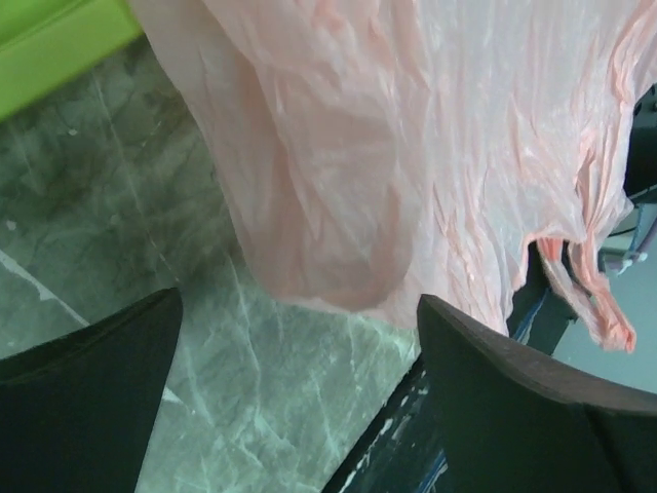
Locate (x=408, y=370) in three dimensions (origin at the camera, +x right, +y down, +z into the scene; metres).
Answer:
(0.047, 0.074, 0.265)

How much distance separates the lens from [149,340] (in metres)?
0.119

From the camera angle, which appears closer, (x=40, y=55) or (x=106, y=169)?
(x=40, y=55)

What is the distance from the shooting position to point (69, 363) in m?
0.082

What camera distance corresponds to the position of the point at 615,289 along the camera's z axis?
0.425 meters

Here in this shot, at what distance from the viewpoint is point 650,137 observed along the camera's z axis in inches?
13.44

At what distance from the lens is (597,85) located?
0.768ft

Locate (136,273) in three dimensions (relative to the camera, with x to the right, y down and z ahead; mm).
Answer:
(-72, 10, 164)

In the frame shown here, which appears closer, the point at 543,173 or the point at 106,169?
the point at 106,169

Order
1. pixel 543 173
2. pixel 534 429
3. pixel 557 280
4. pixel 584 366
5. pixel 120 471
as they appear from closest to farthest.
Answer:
pixel 534 429, pixel 120 471, pixel 543 173, pixel 557 280, pixel 584 366

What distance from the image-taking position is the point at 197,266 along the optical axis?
0.583ft

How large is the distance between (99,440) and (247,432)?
0.118 metres

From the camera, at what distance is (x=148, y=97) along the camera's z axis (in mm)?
159

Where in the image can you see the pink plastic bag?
(416, 134)

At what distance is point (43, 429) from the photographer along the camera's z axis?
74 mm

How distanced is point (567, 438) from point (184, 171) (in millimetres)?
151

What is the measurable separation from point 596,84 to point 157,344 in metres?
0.245

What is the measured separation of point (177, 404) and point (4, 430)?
0.400ft
